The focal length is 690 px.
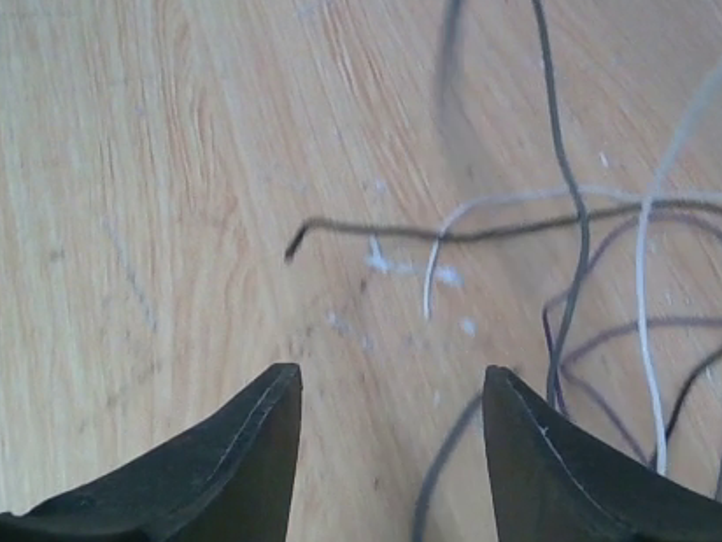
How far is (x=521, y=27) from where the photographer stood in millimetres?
380

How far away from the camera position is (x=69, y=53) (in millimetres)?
320

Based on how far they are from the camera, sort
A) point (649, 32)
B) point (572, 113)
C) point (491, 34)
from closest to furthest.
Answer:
point (572, 113)
point (491, 34)
point (649, 32)

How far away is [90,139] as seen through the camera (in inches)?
11.54

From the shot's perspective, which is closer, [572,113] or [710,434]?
[710,434]

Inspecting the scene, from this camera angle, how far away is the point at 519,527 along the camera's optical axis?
10.7cm

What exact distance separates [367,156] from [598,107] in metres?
0.131

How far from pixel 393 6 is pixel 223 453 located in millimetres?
327

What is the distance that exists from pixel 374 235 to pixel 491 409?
0.492ft

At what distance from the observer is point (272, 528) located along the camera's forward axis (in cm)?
11.8

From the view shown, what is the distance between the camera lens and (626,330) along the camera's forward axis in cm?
27.3

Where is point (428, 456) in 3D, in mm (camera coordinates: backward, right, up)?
(-233, 23, -64)

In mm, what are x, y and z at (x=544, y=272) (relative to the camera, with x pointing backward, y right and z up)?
(-284, 77, -1)

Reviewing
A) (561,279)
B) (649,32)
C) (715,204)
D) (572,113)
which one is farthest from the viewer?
(649,32)

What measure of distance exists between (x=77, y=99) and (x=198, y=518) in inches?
10.67

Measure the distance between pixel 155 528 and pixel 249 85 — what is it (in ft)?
0.929

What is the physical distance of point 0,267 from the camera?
254mm

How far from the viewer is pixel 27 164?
0.924ft

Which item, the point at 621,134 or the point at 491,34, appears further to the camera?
the point at 491,34

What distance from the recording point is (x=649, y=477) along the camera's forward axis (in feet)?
0.275

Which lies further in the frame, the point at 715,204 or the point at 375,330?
the point at 715,204

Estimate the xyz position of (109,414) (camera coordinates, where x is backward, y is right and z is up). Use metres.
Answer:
(-0.228, -0.081, -0.047)

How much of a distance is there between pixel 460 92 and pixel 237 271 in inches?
5.95
